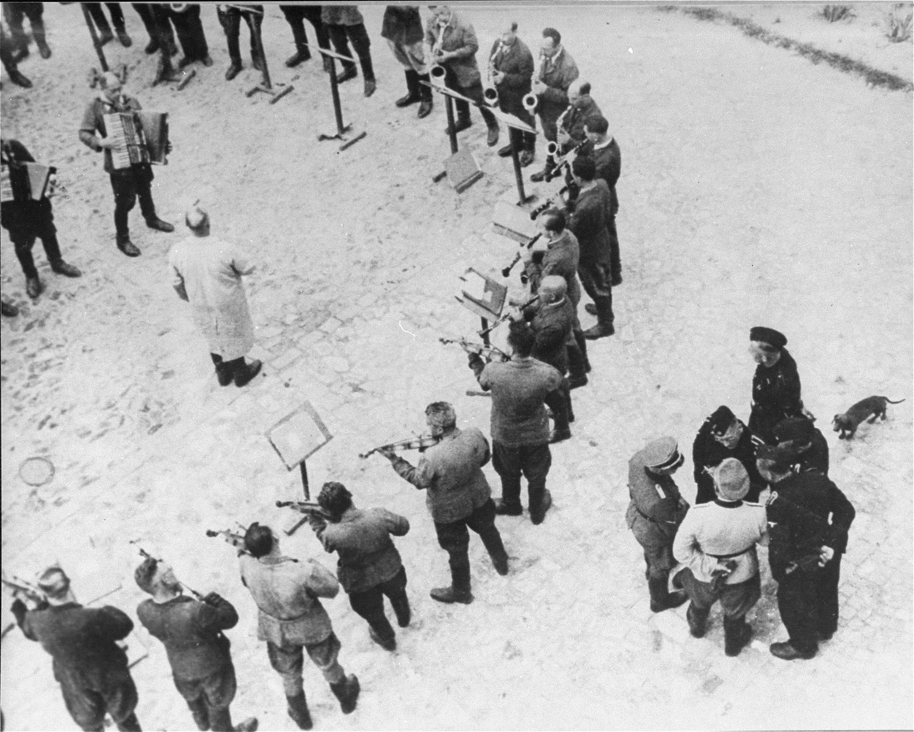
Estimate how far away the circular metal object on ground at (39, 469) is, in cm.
835.2
